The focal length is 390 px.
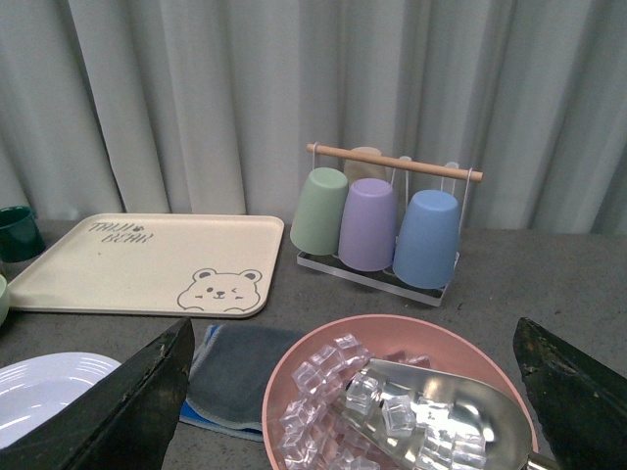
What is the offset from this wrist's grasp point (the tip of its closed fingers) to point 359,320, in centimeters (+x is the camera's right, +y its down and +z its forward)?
(3.5, 5.5, 27.4)

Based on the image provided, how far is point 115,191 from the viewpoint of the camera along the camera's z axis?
0.730 meters

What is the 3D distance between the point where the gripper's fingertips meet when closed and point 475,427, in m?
0.245

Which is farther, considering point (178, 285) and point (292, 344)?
point (178, 285)

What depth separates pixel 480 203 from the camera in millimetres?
744

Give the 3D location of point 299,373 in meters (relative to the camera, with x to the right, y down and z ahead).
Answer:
(-0.013, 0.118, 0.344)

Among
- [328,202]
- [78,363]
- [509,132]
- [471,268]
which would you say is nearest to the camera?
[78,363]

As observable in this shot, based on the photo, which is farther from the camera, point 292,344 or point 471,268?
point 471,268

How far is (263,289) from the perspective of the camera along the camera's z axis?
0.571 meters

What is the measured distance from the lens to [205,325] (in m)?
0.511

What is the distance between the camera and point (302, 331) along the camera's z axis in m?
0.475

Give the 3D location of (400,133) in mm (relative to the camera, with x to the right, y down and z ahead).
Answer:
(146, -180, 659)

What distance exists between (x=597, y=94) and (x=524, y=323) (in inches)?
27.70

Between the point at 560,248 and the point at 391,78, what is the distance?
412 millimetres

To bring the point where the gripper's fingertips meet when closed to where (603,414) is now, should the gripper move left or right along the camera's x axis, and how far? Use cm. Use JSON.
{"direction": "right", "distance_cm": 4.7}

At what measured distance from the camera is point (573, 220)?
0.711m

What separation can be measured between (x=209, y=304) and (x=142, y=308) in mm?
90

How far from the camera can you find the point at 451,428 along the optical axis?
289 mm

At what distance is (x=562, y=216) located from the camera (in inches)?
28.56

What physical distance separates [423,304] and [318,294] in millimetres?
149

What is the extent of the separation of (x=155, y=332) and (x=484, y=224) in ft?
2.017

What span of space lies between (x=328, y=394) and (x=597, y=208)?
637 millimetres

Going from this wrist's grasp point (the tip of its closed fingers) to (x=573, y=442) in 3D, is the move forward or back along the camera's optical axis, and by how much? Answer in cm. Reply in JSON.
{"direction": "back", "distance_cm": 2.0}

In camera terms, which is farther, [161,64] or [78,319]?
[161,64]

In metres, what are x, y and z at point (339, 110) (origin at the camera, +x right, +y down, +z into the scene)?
(0.043, -0.219, 0.658)

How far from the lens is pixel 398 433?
0.997 ft

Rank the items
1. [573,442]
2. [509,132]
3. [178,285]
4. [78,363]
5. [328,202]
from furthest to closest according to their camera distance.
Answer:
[509,132] → [178,285] → [328,202] → [78,363] → [573,442]
